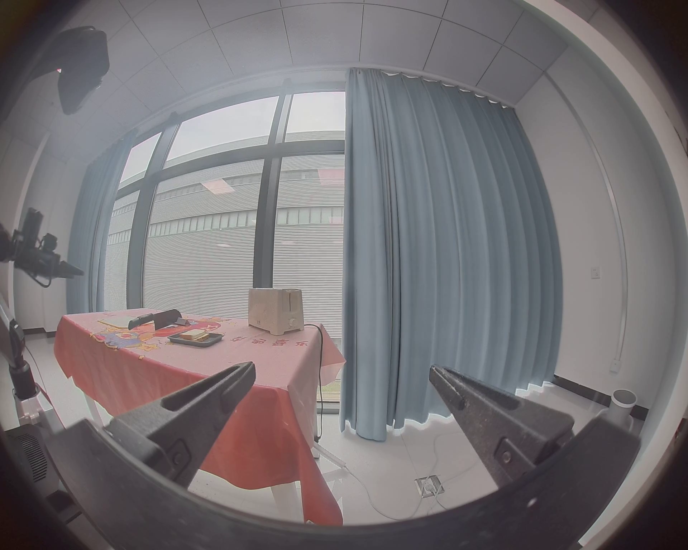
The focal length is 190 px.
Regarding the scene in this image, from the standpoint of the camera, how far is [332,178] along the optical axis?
1.236 metres

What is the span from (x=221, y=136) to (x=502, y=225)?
2.404 m

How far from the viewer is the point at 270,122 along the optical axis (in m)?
1.271

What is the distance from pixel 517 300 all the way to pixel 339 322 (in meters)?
1.311

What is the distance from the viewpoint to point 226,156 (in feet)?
4.076

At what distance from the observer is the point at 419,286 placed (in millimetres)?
1046

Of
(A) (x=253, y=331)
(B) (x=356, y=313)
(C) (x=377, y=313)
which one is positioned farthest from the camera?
(B) (x=356, y=313)

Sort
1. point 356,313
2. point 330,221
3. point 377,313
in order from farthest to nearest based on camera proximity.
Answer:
point 330,221, point 356,313, point 377,313

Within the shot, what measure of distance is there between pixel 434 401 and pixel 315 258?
4.148ft

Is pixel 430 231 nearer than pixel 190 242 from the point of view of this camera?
Yes

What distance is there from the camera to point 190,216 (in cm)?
126.4

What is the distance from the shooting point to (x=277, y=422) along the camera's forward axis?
262 millimetres

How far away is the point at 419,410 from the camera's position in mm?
1048

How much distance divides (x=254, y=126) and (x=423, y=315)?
1.993 meters

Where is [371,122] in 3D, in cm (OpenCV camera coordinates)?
(17.2, -98.9, 100.1)

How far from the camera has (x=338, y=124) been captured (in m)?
1.238

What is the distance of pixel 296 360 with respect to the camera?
40.6cm

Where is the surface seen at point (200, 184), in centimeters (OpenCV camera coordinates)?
(-123.4, -77.6, 126.3)

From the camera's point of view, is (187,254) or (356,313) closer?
(356,313)

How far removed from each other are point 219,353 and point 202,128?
2168 mm

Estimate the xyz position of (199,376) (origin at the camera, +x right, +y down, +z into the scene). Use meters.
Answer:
(-0.278, 0.191, 0.276)

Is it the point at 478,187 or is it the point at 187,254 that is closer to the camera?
the point at 478,187

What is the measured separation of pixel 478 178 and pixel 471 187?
5.13 inches
